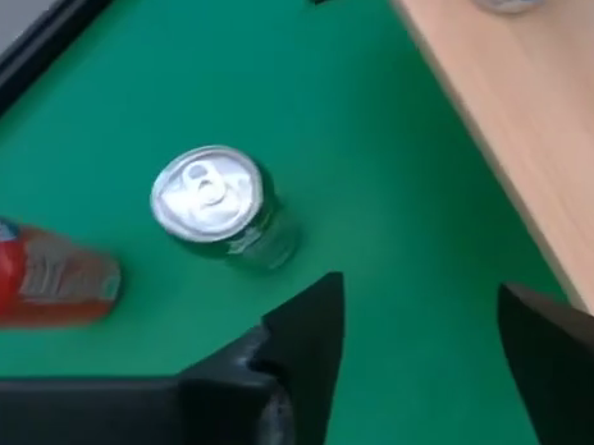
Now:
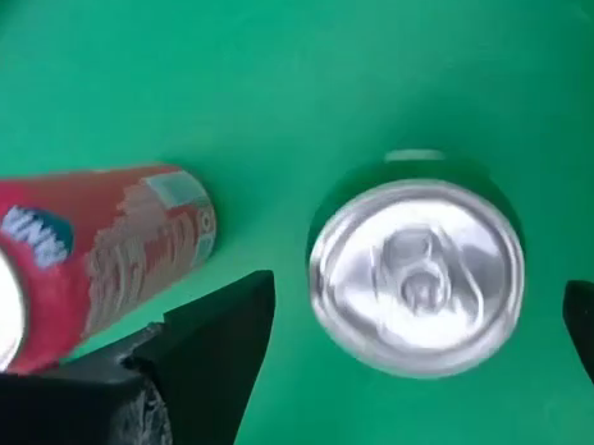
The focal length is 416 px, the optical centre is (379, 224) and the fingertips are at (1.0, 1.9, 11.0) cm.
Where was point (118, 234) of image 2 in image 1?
[47, 243]
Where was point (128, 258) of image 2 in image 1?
[52, 260]
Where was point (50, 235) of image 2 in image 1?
[5, 228]
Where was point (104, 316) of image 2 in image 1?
[35, 283]
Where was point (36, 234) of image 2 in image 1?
out of view
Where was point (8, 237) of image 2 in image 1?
out of view
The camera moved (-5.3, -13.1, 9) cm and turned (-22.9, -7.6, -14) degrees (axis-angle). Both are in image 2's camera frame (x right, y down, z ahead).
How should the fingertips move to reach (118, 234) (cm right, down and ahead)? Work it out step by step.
Same point in image 1: (47, 243)
Lens distortion: small
Without the rotation = (47, 243) rotated by (22.9, 7.6, 14) degrees = (127, 0)
Disparity in y = 0 - 234 = -234 px
Pixels from centre = 0 - 224 = -224 px
Depth = (focal length * move down - pixels from centre * move ahead) / disparity = (416 * (-13.1) - (-224) * 9) / (-234) = (-5449.6 - (-2016)) / (-234) = -3433.6 / (-234) = 14.7 cm
Right of the camera = (x - centre x) * depth / focal length = (118 - 379) * 14.7 / 416 = -9.2 cm
Down from the camera = (y - centre y) * depth / focal length = (234 - 224) * 14.7 / 416 = 0.4 cm
From the fingertips = (right, down, depth) - fingertips = (-9.2, 0.4, 14.7) - (1.0, 1.9, 11.0) = (-10.2, -1.5, 3.7) cm
Between the fingers? no
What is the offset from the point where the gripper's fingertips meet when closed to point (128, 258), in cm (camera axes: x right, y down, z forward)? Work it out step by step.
Same point in image 1: (52, 260)
Lens distortion: small
Without the rotation = (52, 260) rotated by (22.9, 7.6, 14) degrees = (132, 20)
Disparity in y = 20 - 258 = -238 px
Pixels from centre = 20 - 224 = -204 px
Depth = (focal length * move down - pixels from centre * move ahead) / disparity = (416 * (-13.1) - (-204) * 9) / (-238) = (-5449.6 - (-1836)) / (-238) = -3613.6 / (-238) = 15.2 cm
Right of the camera = (x - centre x) * depth / focal length = (128 - 379) * 15.2 / 416 = -9.2 cm
Down from the camera = (y - centre y) * depth / focal length = (258 - 224) * 15.2 / 416 = 1.2 cm
From the fingertips = (right, down, depth) - fingertips = (-9.2, 1.2, 15.2) - (1.0, 1.9, 11.0) = (-10.2, -0.7, 4.2) cm
Between the fingers? no
